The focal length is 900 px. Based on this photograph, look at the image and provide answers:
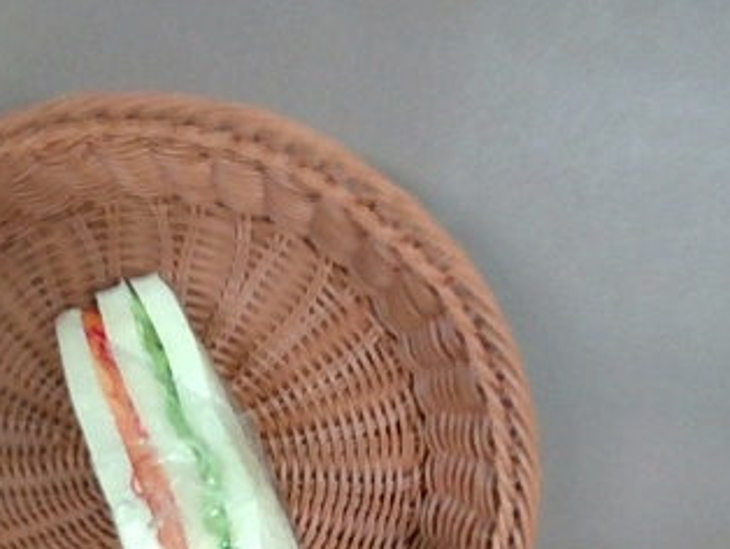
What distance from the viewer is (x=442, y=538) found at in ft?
1.192

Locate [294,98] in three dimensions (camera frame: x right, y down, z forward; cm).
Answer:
(-2.9, -6.8, 36.4)

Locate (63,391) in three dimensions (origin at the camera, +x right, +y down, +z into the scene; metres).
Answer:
(-0.122, 0.047, 0.351)

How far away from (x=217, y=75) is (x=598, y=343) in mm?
188

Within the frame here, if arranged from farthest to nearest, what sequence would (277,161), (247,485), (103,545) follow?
1. (103,545)
2. (277,161)
3. (247,485)

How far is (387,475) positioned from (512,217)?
0.380 ft

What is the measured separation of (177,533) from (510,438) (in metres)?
0.125

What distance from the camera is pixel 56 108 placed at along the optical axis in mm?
306

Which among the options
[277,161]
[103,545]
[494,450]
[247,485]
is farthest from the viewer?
[103,545]

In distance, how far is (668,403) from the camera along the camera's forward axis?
15.33 inches

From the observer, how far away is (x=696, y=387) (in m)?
0.389

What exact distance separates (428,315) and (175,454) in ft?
0.347

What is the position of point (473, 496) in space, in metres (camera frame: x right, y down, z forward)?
(0.042, 0.086, 0.346)

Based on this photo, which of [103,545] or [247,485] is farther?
[103,545]

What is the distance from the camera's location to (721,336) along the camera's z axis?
1.268ft

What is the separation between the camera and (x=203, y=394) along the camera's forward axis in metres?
0.309

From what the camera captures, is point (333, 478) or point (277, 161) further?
point (333, 478)

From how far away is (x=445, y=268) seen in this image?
0.320 metres

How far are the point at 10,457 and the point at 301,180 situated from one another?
172mm

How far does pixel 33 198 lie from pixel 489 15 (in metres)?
0.186

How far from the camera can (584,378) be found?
386 millimetres

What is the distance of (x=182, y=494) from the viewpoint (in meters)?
0.284

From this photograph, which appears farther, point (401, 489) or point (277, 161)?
point (401, 489)
